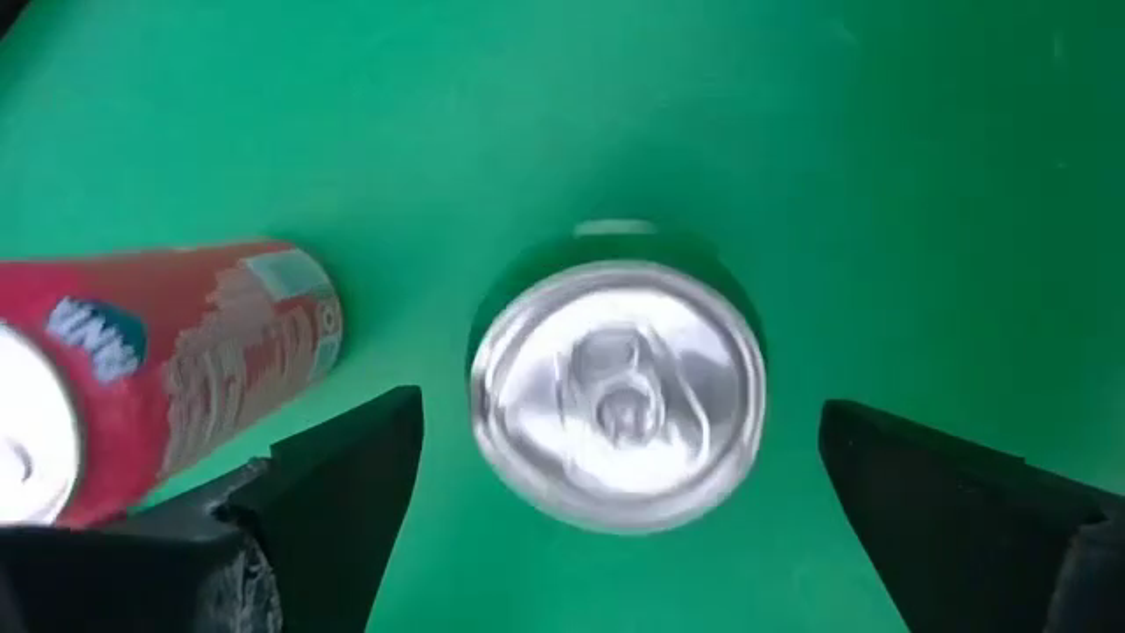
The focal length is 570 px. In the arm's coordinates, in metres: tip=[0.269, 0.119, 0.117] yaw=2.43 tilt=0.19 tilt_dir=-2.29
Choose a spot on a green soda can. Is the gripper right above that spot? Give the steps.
Green soda can: at (616, 396)
Going straight down, the gripper lands at: (619, 421)
Gap right in the image: about -0.001 m
Gap up in the image: about 0.007 m
Image right, in the arm's axes = (cos(yaw), sin(yaw)) = (cos(2.43), sin(2.43)) = (-0.757, 0.653)
Image up, in the arm's axes = (-sin(yaw), cos(yaw)) = (-0.653, -0.757)
Move = gap right * image right + gap up * image up = -0.001 * (-0.757, 0.653) + 0.007 * (-0.653, -0.757) = (-0.004, -0.006) m
Target = tip + move = (0.269, 0.119) + (-0.004, -0.006) = (0.265, 0.113) m
Length of the move = sqrt((-0.004)^2 + (-0.006)^2) = 0.007 m
Lined up (within 0.02 m)? 0.007 < 0.02, so yes
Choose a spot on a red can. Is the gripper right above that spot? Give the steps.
Red can: at (160, 377)
Going straight down, the gripper lands at: (619, 421)
Gap right in the image: about -0.103 m
Gap up in the image: about 0.004 m
Image right, in the arm's axes = (cos(yaw), sin(yaw)) = (cos(2.43), sin(2.43)) = (-0.757, 0.653)
Image up, in the arm's axes = (-sin(yaw), cos(yaw)) = (-0.653, -0.757)
Move = gap right * image right + gap up * image up = -0.103 * (-0.757, 0.653) + 0.004 * (-0.653, -0.757) = (0.075, -0.070) m
Target = tip + move = (0.269, 0.119) + (0.075, -0.070) = (0.344, 0.049) m
Length of the move = sqrt(0.075^2 + (-0.070)^2) = 0.103 m
Lined up (within 0.02 m)? 0.103 >= 0.02, so no
